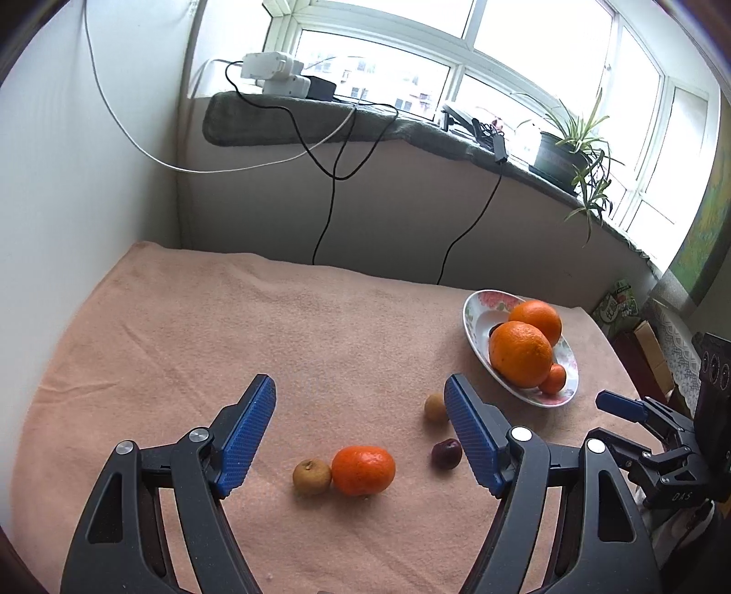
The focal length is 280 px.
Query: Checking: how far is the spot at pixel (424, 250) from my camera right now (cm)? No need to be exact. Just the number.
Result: 50
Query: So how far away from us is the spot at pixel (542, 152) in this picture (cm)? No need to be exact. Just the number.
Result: 50
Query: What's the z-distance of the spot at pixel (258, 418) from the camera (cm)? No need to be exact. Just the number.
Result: 9
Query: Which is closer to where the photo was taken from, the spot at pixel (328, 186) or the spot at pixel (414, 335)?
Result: spot at pixel (414, 335)
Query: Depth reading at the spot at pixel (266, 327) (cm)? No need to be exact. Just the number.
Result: 25
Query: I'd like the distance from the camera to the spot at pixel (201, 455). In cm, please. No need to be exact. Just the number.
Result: 6
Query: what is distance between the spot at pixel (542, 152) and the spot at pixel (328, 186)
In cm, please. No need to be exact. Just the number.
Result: 53
